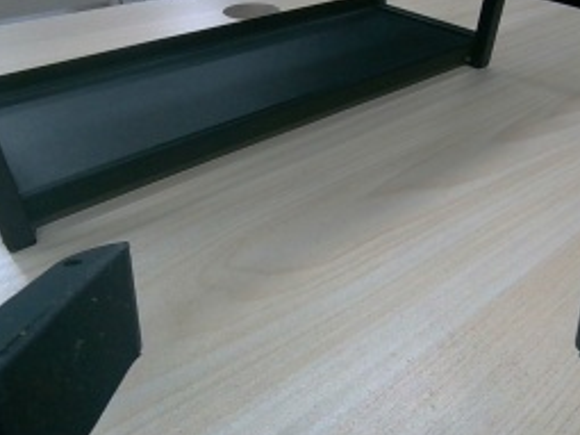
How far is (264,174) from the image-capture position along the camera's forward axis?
236 millimetres

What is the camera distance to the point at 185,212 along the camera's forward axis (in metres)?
0.21

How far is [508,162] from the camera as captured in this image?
0.800ft

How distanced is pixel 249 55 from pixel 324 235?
18.5 cm

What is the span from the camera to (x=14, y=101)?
0.925ft

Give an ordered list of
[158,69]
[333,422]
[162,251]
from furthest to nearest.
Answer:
1. [158,69]
2. [162,251]
3. [333,422]

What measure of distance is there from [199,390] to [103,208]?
103mm

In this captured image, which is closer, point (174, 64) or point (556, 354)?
point (556, 354)

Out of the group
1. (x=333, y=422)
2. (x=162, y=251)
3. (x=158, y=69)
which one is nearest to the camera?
(x=333, y=422)

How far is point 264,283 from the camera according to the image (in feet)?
0.60

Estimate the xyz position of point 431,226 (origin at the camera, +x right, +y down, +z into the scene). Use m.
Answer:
(0.059, 0.004, 0.205)

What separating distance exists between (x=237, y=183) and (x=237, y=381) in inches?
4.06

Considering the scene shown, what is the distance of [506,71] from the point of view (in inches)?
13.13

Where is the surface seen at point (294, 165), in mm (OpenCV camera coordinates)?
(3, -25, 241)

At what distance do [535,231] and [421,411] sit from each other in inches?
4.06

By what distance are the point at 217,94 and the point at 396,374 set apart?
200 millimetres

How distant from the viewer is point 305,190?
0.23 metres

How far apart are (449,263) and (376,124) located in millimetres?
111

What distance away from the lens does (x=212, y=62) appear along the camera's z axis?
32.9 cm

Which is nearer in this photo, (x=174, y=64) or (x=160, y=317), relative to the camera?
(x=160, y=317)

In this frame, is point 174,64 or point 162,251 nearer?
point 162,251

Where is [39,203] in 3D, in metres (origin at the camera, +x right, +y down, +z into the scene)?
(-0.100, -0.005, 0.204)

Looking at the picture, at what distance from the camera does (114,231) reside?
0.20m
